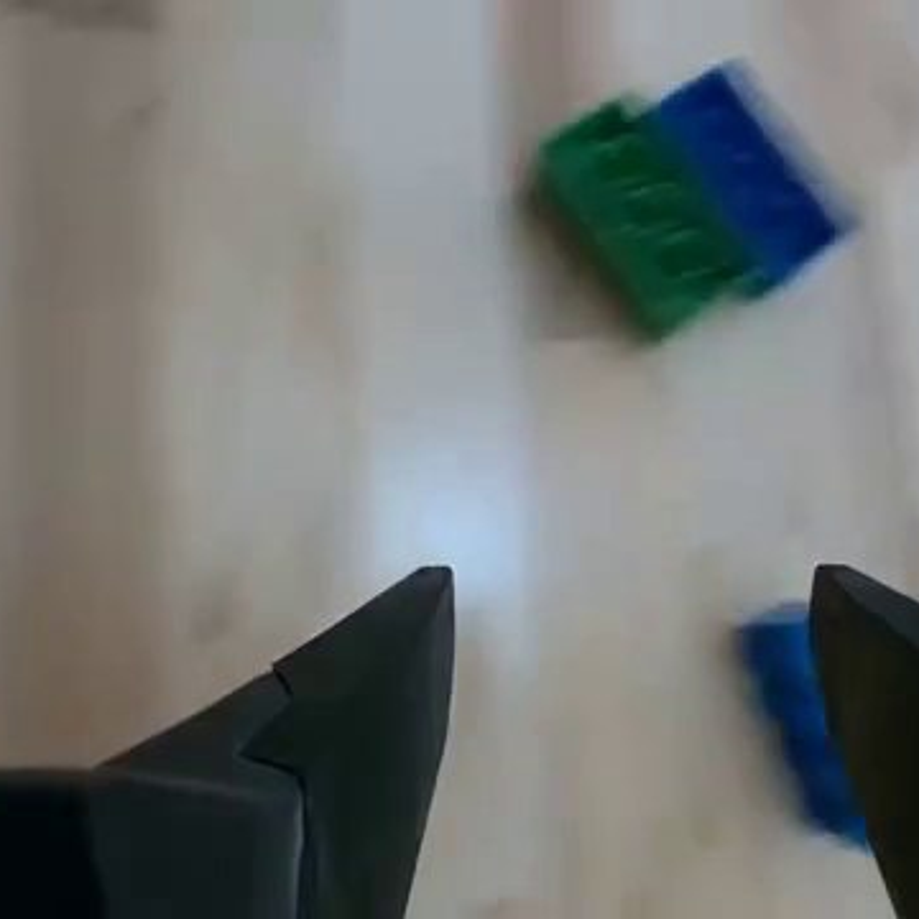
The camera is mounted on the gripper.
> Is the green block near (616, 179) beyond where the jaws end up after a 70 mm advance along their pointing direction?
Yes
> How far do I shift left or right to line up with the blue block near (774, 205)?
Right by 54 mm
> Going 300 mm along the direction the fingers point: short of the blue block near (774, 205) still?
No
